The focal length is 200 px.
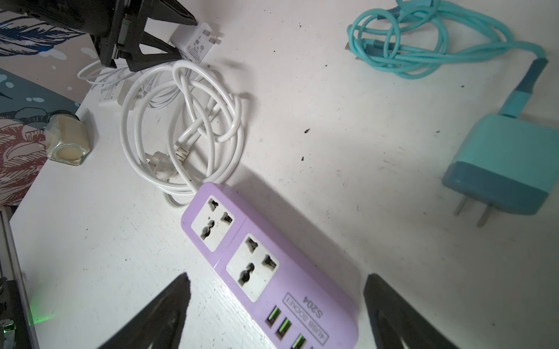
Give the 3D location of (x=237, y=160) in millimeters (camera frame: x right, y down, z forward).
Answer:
(-46, -13, 222)

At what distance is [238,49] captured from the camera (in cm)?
27.2

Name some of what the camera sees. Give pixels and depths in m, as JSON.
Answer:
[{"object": "purple power strip", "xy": [242, 250], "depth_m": 0.155}, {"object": "teal plug", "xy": [502, 169], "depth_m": 0.112}]

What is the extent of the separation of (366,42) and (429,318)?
0.691 feet

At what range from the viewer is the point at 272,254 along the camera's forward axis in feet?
0.482

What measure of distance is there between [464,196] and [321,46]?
18.7 centimetres

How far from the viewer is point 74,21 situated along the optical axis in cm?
18.9

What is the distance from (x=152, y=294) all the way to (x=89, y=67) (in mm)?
537

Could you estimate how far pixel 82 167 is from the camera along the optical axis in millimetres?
358

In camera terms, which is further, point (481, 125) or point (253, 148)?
point (253, 148)

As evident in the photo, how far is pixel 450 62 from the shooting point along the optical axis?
0.488 ft

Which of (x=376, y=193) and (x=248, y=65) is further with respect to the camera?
(x=248, y=65)

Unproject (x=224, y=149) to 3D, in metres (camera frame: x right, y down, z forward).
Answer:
(-0.064, -0.026, 0.237)

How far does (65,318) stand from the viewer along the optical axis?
10.59 inches

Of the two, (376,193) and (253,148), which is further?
(253,148)

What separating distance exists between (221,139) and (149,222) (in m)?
0.142

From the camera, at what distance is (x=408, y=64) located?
0.162 m

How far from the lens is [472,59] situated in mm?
145
